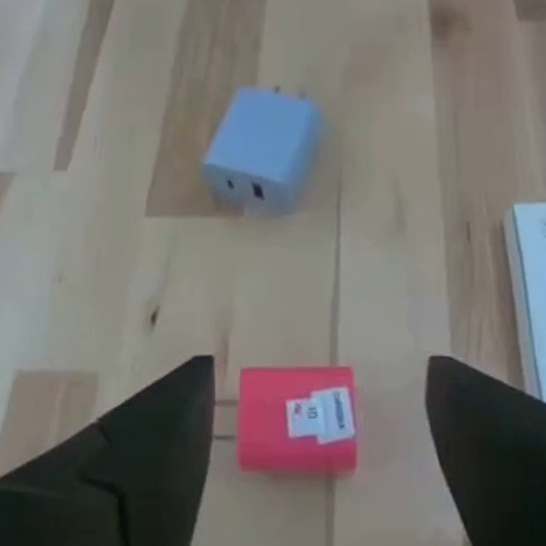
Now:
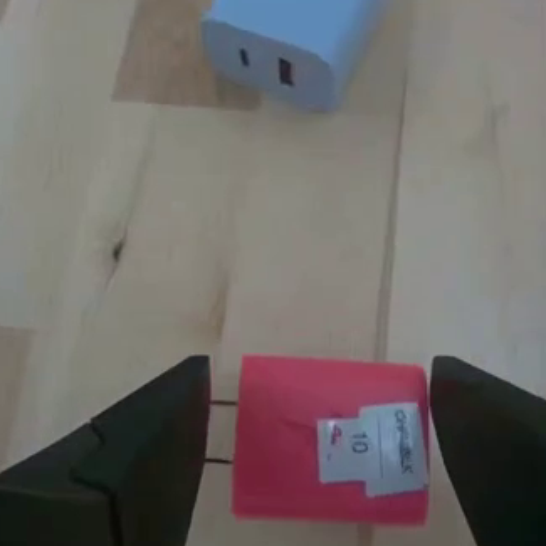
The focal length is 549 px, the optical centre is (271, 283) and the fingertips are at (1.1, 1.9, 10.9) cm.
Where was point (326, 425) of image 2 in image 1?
[291, 404]
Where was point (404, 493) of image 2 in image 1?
[340, 440]
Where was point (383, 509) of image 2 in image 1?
[329, 451]
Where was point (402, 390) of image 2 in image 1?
[338, 380]
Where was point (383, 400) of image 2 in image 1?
[326, 387]
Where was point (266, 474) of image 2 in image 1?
[256, 436]
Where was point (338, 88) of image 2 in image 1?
[292, 198]
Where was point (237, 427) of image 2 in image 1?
[238, 414]
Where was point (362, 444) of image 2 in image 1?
[313, 413]
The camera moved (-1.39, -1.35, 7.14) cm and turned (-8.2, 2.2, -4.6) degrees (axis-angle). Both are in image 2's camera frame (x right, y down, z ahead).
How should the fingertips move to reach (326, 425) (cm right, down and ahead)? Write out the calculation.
Match in image 1: (291, 404)
Lens distortion: small
With the camera's turn undone = (291, 404) rotated by (8.2, -2.2, 4.6) degrees = (263, 324)
Parallax in y = 324 - 425 = -101 px
Pixels from centre = 324 - 283 = 41 px
Depth = (focal length * move down - pixels from centre * move ahead) / parallax = (549 * (-1.35) - 41 * 7.14) / (-101) = (-741.15 - 292.74) / (-101) = -1033.89 / (-101) = 10.2 cm
Right of the camera = (x - centre x) * depth / focal length = (326 - 271) * 10.2 / 549 = 1.0 cm
Down from the camera = (y - centre y) * depth / focal length = (425 - 283) * 10.2 / 549 = 2.6 cm
From the fingertips = (right, down, depth) - fingertips = (1.0, 2.6, 10.2) - (1.1, 1.9, 10.9) = (-0.1, 0.7, -0.7) cm
Would closing now pinch that exact spot? yes
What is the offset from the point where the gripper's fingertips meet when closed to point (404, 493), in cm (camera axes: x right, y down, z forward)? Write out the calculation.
Match in image 1: (340, 440)
Lens distortion: small
With the camera's turn undone = (340, 440) rotated by (8.2, -2.2, 4.6) degrees = (308, 361)
Parallax in y = 361 - 493 = -132 px
Pixels from centre = 361 - 283 = 78 px
Depth = (focal length * move down - pixels from centre * move ahead) / parallax = (549 * (-1.35) - 78 * 7.14) / (-132) = (-741.15 - 556.92) / (-132) = -1298.07 / (-132) = 9.8 cm
Right of the camera = (x - centre x) * depth / focal length = (404 - 271) * 9.8 / 549 = 2.4 cm
Down from the camera = (y - centre y) * depth / focal length = (493 - 283) * 9.8 / 549 = 3.7 cm
From the fingertips = (right, down, depth) - fingertips = (2.4, 3.7, 9.8) - (1.1, 1.9, 10.9) = (1.3, 1.8, -1.1) cm
Would closing now pinch that exact spot? maybe
